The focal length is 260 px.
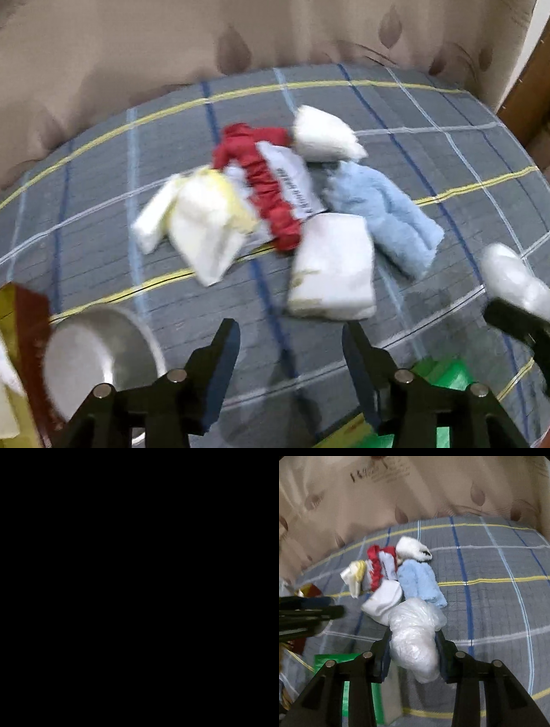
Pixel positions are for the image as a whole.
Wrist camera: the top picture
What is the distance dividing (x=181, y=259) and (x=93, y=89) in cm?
27.1

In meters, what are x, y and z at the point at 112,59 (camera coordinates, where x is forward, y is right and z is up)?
(0.236, -0.205, 0.212)

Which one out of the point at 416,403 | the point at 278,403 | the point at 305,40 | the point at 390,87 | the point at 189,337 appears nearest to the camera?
the point at 416,403

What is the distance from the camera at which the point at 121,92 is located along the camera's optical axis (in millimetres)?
280

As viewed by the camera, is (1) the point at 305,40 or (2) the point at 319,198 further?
(1) the point at 305,40

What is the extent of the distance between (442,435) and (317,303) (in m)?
0.119

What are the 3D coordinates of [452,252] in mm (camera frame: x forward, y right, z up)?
(217, 175, -23)

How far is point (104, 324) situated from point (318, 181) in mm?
228

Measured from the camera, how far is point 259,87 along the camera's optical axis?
322 mm

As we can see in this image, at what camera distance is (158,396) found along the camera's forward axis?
0.061m

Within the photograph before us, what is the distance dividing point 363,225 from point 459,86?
0.500m

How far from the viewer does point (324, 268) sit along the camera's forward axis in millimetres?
181

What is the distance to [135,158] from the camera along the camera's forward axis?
0.273m

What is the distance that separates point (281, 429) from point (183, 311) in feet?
0.382

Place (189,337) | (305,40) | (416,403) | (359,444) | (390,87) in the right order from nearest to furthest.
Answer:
(416,403) < (359,444) < (189,337) < (305,40) < (390,87)

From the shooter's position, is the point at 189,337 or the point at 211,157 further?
the point at 211,157

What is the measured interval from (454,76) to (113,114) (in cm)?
66.4

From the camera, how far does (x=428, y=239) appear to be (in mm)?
182

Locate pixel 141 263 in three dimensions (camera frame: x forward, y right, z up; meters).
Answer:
(0.210, -0.120, -0.033)

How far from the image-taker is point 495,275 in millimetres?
110

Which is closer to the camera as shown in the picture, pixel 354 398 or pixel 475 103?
pixel 354 398

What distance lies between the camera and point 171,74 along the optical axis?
0.298 m

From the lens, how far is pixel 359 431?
0.117m
